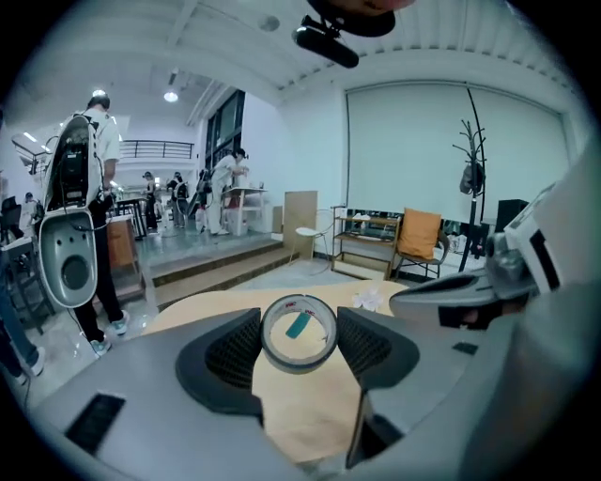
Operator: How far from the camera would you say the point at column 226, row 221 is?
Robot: 248.2 centimeters
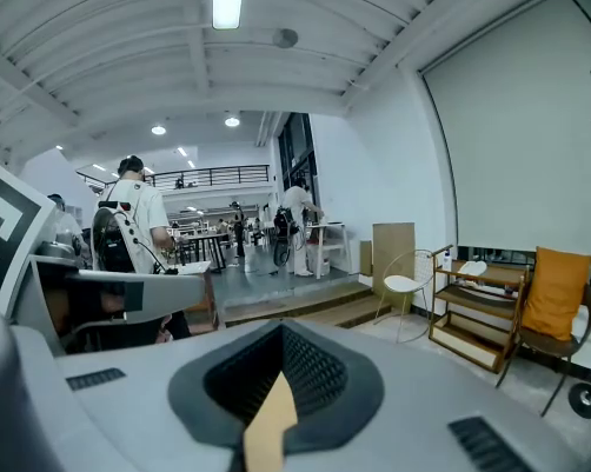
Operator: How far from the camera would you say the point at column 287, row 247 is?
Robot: 270.0 centimeters
